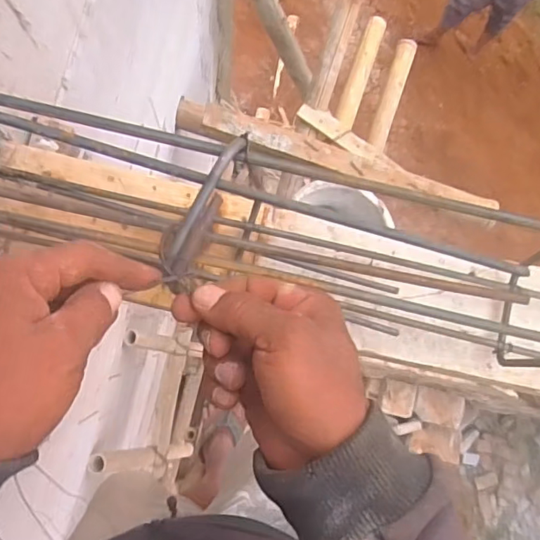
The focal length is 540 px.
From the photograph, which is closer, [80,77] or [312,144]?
[80,77]

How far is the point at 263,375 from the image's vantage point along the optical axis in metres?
0.257

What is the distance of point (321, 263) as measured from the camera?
496 millimetres

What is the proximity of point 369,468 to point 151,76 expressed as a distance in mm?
883

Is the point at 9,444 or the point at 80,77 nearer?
the point at 9,444

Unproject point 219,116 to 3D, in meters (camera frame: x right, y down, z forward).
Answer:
(-0.116, -0.355, 1.250)

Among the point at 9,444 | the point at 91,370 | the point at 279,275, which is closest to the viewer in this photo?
the point at 9,444

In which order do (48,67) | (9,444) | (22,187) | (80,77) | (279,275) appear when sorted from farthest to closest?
(80,77)
(48,67)
(22,187)
(279,275)
(9,444)

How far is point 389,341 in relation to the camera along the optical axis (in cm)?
49.2

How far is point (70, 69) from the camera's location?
601 mm

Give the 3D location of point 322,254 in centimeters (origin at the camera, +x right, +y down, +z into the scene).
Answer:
(4.8, -1.4, 49.8)

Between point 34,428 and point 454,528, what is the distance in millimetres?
193

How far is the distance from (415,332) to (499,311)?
8.2 centimetres

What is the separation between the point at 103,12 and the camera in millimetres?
641

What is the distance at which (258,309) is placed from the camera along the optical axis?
267 mm

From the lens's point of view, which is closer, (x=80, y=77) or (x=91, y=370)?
(x=80, y=77)

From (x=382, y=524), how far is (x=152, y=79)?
904 mm

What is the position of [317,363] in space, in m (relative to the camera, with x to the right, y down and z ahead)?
(0.022, 0.044, 0.253)

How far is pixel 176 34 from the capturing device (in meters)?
1.098

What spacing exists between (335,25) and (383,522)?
4.245 feet

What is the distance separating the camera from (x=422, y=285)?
0.502 metres

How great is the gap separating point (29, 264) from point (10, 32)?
31.4 centimetres

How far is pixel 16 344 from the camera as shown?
0.215 meters
